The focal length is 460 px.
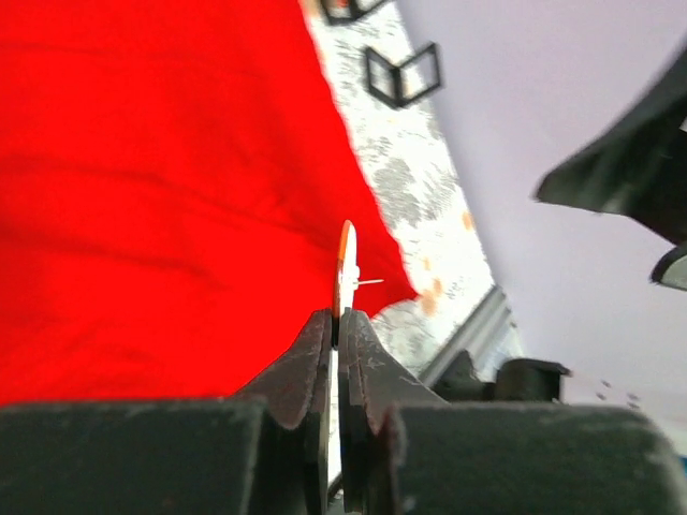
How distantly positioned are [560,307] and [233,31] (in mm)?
659

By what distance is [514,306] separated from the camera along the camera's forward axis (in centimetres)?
82.7

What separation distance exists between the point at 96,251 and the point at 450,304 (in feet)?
1.609

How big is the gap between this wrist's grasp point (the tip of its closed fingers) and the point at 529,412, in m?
0.118

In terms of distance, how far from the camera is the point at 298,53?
0.520 m

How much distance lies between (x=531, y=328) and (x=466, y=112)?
398 mm

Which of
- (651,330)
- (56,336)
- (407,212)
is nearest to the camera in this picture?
(56,336)

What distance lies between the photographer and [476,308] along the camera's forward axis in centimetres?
73.0

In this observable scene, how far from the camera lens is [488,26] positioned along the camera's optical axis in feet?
2.295

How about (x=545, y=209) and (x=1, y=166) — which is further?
(x=545, y=209)

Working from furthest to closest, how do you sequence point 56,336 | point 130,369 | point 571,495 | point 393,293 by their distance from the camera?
point 393,293
point 130,369
point 56,336
point 571,495

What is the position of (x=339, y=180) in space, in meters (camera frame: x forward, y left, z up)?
(0.525, 0.004, 0.087)

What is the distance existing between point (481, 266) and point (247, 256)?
1.625ft

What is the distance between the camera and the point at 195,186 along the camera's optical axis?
0.373 m

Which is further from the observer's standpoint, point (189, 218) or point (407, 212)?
point (407, 212)

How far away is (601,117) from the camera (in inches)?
25.95

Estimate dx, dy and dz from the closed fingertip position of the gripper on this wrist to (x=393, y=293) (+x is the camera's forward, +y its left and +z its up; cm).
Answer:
(40.0, -6.0, -2.2)

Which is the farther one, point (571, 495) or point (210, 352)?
point (210, 352)

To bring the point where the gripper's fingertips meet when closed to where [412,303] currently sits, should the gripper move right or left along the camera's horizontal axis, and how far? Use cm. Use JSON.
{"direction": "right", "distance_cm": 8.9}

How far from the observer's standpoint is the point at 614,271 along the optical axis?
2.357ft

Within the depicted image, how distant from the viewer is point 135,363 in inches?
11.93

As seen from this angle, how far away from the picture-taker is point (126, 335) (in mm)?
303

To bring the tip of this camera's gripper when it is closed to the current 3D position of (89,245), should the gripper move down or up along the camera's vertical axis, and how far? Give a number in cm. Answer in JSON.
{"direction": "up", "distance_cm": 2.8}

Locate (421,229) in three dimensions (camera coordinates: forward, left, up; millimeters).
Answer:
(650, -109, 40)

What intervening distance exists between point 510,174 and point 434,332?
315mm

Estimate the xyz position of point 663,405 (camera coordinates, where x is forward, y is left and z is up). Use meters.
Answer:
(0.442, -0.313, -0.144)
